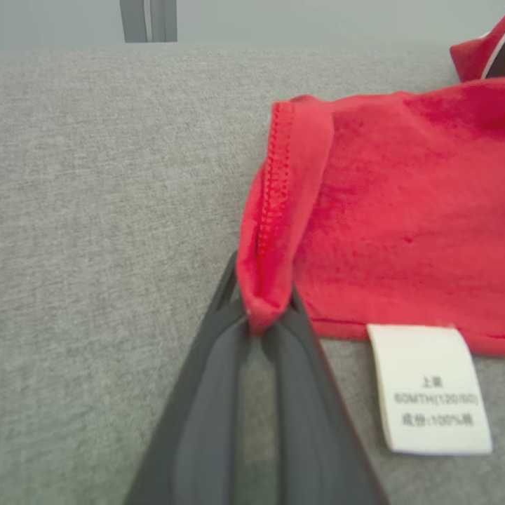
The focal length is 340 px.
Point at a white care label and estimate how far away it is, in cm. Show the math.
Pixel: (432, 390)
Edges: (422, 326), (440, 455)
Span in the image = sqrt((440 - 422)^2 + (455 - 326)^2) = 130 px
True span ≈ 3.2 cm
Depth = focal length * true span / span in the image = 340 * 3.2 / 130 = 8.4 cm
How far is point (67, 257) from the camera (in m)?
0.105
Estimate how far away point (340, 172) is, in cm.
12.2
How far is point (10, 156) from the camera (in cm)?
13.1
